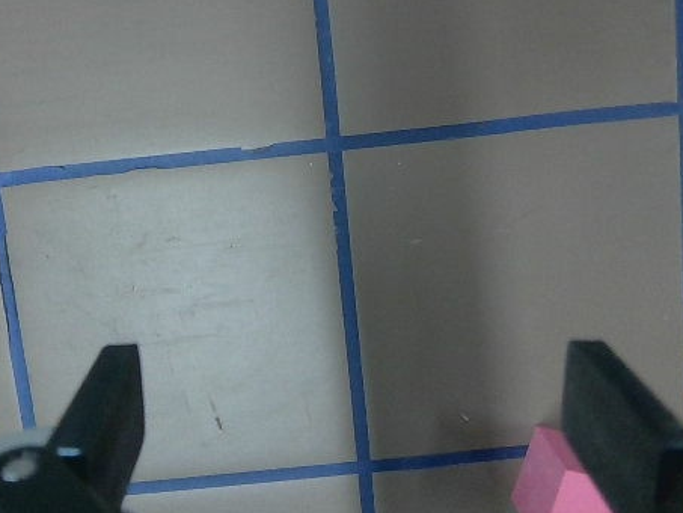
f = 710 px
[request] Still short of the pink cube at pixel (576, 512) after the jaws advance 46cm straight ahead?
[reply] no
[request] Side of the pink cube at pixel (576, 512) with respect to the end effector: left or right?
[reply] It's right for the pink cube at pixel (576, 512).
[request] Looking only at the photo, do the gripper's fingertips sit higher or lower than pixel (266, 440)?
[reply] In the photo, the gripper's fingertips appear higher than pixel (266, 440).
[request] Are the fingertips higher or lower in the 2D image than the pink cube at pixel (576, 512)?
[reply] In the 2D image, the fingertips appear higher than the pink cube at pixel (576, 512).
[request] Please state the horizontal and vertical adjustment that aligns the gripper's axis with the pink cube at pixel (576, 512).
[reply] You'd move 15.6cm to the right and 22.3cm down.
